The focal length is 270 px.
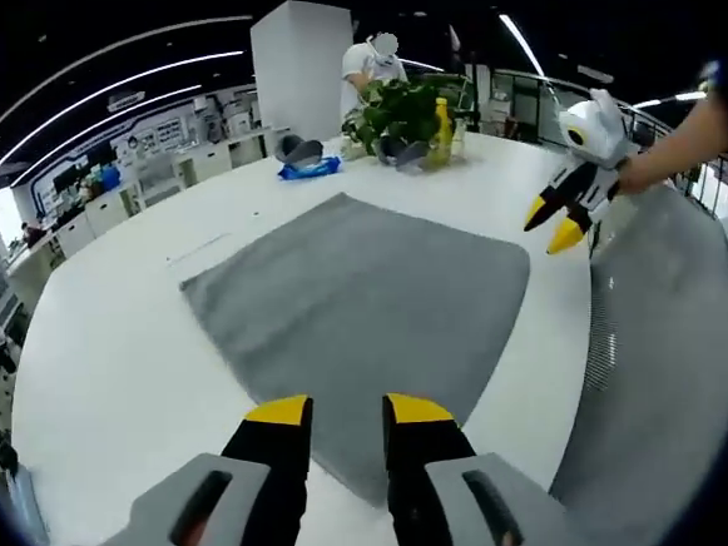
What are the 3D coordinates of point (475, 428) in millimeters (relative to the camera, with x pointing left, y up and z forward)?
(-84, -116, 161)

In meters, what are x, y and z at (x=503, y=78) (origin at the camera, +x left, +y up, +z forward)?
(-3.758, 5.219, 4.935)

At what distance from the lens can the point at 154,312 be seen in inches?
11.03

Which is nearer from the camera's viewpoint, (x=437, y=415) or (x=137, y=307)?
(x=437, y=415)

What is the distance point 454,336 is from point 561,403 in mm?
126

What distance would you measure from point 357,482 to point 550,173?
1.05 metres

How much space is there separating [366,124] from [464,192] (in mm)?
386

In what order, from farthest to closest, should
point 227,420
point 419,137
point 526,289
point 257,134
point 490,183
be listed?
1. point 257,134
2. point 419,137
3. point 490,183
4. point 526,289
5. point 227,420

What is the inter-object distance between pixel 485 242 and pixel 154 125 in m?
6.96

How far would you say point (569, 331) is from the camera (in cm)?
22.0

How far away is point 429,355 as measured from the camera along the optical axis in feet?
0.72

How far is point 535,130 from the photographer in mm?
5151

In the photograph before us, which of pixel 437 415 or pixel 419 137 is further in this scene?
pixel 419 137

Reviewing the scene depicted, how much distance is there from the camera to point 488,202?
1.624 ft

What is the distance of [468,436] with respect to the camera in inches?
6.19

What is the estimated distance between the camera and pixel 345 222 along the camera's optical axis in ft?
1.41

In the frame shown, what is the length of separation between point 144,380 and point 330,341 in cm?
21.4

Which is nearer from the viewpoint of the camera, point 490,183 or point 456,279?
point 456,279

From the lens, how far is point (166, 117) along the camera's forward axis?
4.03 meters

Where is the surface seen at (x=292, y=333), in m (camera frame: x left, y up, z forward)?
(0.069, -0.058, 0.245)

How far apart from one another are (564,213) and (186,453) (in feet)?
2.40

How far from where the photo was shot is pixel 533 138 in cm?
529.4

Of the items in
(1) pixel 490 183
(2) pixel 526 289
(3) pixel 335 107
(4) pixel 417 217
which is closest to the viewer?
(2) pixel 526 289
